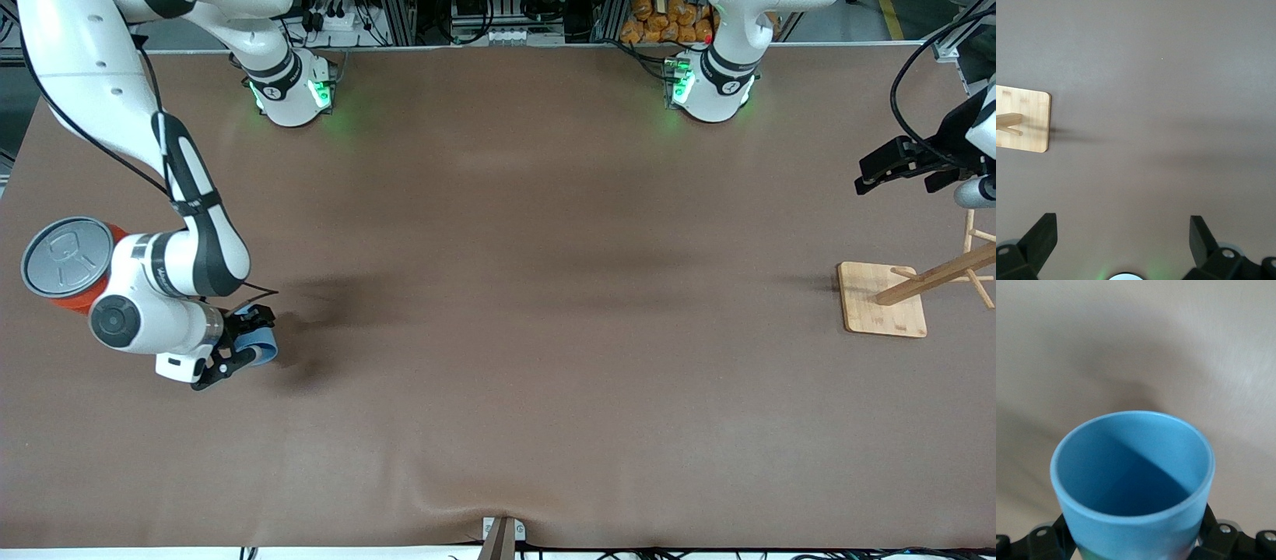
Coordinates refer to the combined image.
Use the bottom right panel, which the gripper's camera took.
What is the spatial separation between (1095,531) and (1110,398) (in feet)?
0.465

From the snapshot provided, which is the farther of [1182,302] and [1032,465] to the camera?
[1032,465]

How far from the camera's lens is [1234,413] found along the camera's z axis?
19.6 centimetres

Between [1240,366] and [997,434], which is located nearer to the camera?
[1240,366]

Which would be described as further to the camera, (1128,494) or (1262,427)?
(1262,427)

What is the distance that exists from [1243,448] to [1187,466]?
3.80 inches

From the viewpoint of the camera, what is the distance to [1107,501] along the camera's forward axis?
155 millimetres

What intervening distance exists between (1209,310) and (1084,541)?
0.181 meters

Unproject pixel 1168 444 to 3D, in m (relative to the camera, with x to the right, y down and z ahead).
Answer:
(0.020, 0.016, 0.140)

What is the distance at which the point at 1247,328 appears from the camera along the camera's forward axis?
0.574 feet

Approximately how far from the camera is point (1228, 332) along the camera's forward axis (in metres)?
0.179

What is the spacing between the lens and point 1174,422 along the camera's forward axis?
133 mm

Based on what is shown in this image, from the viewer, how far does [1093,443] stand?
136 millimetres

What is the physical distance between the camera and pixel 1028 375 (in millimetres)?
226

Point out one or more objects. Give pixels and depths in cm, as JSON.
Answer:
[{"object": "cup", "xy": [1133, 473], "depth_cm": 15.6}]

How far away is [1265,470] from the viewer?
0.204 metres

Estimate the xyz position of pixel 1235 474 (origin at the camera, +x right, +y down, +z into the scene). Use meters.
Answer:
(0.097, 0.053, 0.212)

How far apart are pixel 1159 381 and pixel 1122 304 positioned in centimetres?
7.1
